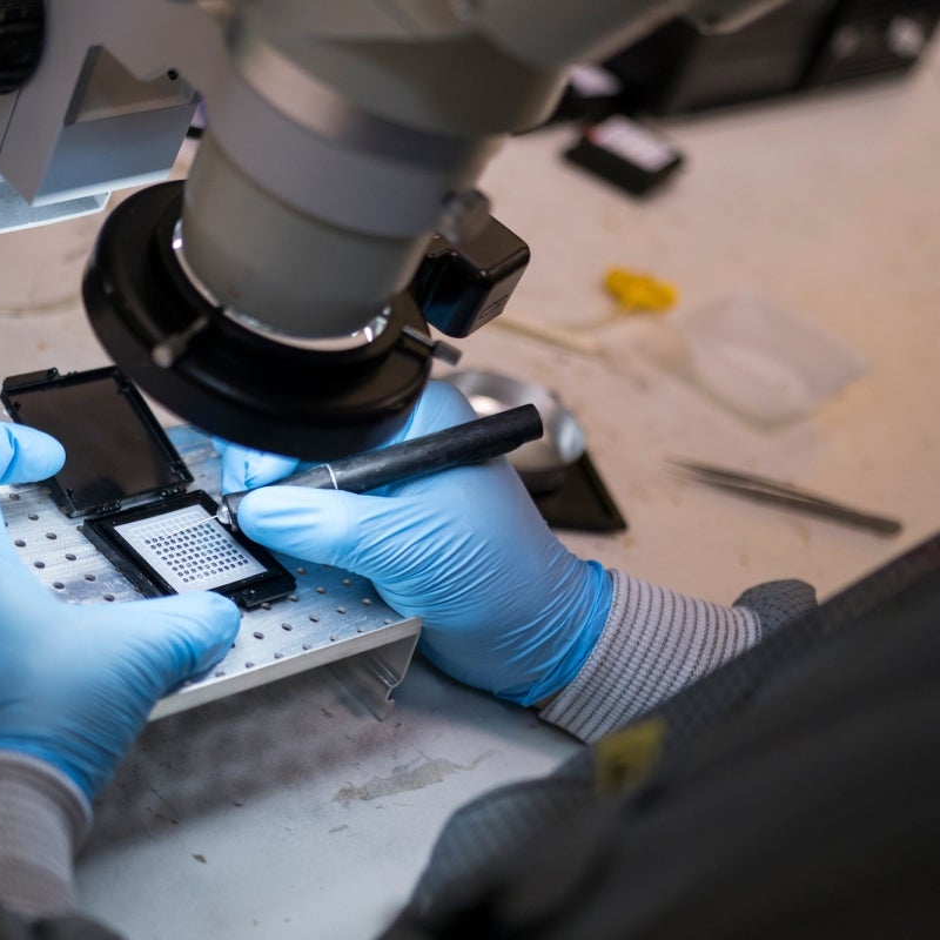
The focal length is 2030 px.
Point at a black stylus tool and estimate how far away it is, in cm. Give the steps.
Pixel: (413, 456)
Endpoints: (219, 509), (539, 422)
Size in the image = √((539 − 219)² + (509 − 422)²) = 332 px
Real size ≈ 10.7 cm
Distance from the camera = focal length × real size / size in the image = 2030 × 10.7 / 332 = 65.4 cm
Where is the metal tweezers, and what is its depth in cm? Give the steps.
Pixel: (786, 496)
Endpoints: (667, 460), (902, 530)
Size in the image = √((902 − 667)² + (530 − 460)²) = 245 px
Real size ≈ 9.8 cm
Distance from the camera = focal length × real size / size in the image = 2030 × 9.8 / 245 = 81.2 cm
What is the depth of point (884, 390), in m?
0.899
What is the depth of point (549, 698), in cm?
67.5
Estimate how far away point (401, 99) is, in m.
0.465
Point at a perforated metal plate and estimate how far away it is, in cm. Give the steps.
Pixel: (264, 630)
Endpoints: (2, 516), (404, 669)
Size in the image = √((404 − 2)² + (669 − 516)²) = 430 px
Real size ≈ 13.1 cm
Distance from the camera = focal length × real size / size in the image = 2030 × 13.1 / 430 = 61.8 cm
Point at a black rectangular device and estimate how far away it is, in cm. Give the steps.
Pixel: (138, 490)
Endpoints: (25, 375), (250, 606)
Size in the image = √((250 − 25)² + (606 − 375)²) = 322 px
Real size ≈ 10.1 cm
Distance from the camera = focal length × real size / size in the image = 2030 × 10.1 / 322 = 63.7 cm
